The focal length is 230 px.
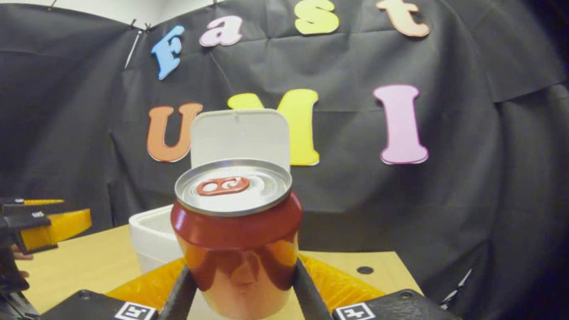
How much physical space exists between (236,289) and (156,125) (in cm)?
106.0

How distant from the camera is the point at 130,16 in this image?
977mm

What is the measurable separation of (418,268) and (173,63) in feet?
5.00

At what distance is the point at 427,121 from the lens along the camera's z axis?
615 millimetres

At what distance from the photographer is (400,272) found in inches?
20.82

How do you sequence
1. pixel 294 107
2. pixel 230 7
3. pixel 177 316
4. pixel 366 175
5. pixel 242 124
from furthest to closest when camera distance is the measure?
pixel 230 7 → pixel 294 107 → pixel 366 175 → pixel 242 124 → pixel 177 316

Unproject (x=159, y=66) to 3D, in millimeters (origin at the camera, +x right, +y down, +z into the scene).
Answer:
(-661, -588, 956)

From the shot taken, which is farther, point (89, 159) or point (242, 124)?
point (89, 159)

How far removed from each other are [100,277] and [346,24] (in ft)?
4.32

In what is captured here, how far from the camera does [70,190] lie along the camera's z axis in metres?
0.69

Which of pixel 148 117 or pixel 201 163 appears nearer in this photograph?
pixel 201 163

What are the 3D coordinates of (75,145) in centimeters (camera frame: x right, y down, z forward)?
(-103.9, -8.8, 73.4)

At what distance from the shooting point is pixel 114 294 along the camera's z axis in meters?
0.06

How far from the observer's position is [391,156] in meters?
0.66

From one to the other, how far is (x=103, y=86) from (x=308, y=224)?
1325 mm

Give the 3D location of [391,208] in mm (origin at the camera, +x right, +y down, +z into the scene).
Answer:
(365, 179, 666)

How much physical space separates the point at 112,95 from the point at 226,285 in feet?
4.50

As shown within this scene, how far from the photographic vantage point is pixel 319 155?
743 mm

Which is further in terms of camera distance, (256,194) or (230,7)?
(230,7)

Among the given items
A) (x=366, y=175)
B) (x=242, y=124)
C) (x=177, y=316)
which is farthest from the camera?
(x=366, y=175)

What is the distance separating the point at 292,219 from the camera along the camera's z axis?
0.300 feet

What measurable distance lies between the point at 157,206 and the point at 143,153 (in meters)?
0.31

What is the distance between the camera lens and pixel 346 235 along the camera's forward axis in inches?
28.11
